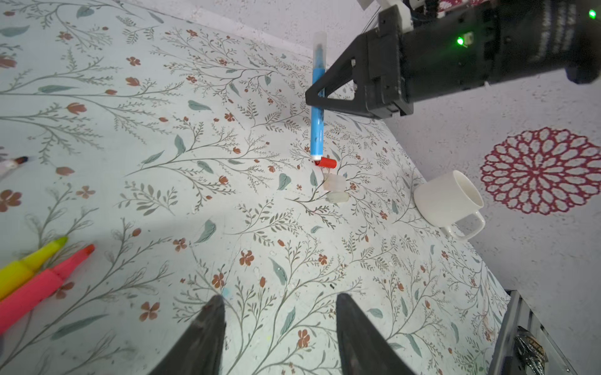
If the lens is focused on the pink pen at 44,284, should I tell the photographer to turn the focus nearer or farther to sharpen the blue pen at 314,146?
farther
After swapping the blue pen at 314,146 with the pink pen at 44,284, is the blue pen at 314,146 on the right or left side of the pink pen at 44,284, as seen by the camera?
left
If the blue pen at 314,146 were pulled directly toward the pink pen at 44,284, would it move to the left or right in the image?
left
